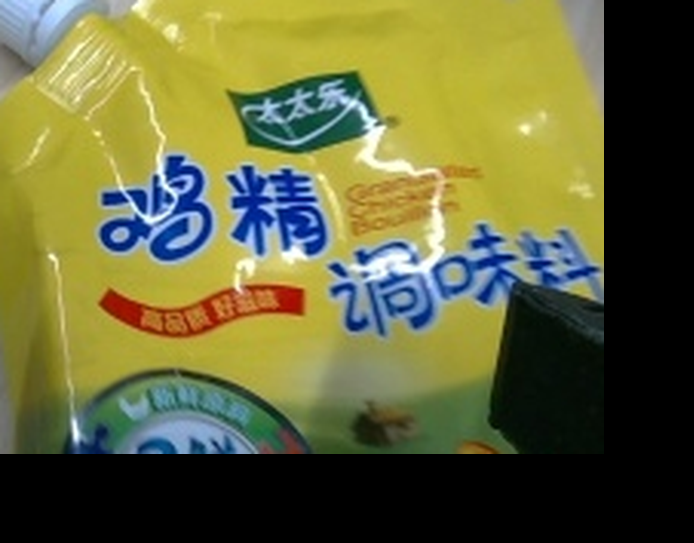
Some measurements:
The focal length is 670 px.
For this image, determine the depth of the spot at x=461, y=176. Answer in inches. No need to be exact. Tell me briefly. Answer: Estimated at 6 in.
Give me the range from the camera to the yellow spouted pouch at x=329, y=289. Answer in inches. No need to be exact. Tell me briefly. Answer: 5 in from the camera.
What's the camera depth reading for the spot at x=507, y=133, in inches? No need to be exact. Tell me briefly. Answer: About 6 in from the camera.
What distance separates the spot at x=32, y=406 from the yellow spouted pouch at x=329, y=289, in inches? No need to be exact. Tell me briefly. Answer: It's about 2 in.
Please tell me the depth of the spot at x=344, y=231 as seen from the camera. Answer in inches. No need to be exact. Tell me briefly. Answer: The spot at x=344, y=231 sits about 5 in away.
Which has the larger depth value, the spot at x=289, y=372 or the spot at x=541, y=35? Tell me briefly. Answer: The spot at x=541, y=35, by depth.
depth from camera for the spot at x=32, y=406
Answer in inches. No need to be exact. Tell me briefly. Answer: The depth is 4 in.
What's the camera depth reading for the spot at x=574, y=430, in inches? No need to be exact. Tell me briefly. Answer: Depth: 3 in.
